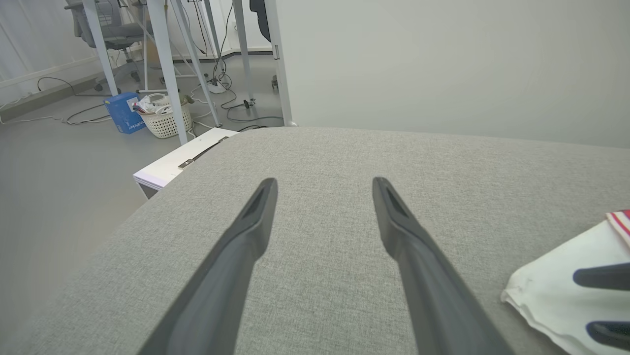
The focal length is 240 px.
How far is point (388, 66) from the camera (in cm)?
54.5
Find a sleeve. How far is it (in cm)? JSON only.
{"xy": [542, 291], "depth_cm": 16.2}
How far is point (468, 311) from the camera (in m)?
0.052
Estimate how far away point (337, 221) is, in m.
0.235
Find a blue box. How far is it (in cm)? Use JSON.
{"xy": [122, 111], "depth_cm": 128.0}
